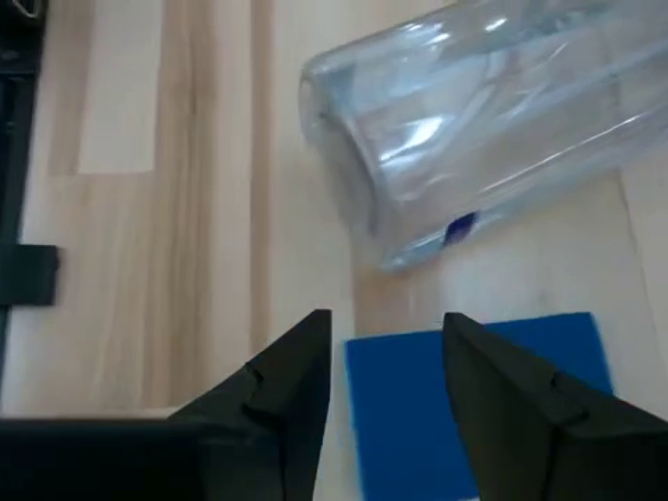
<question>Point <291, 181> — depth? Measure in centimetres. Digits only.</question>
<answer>20.6</answer>
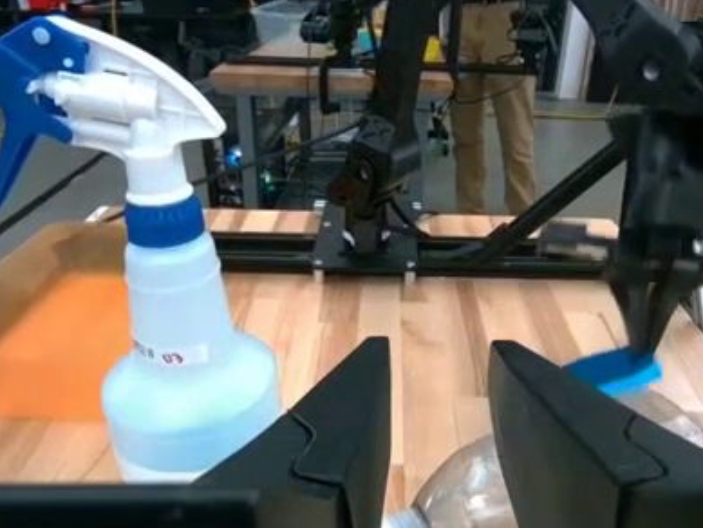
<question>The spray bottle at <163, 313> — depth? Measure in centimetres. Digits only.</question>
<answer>26.4</answer>
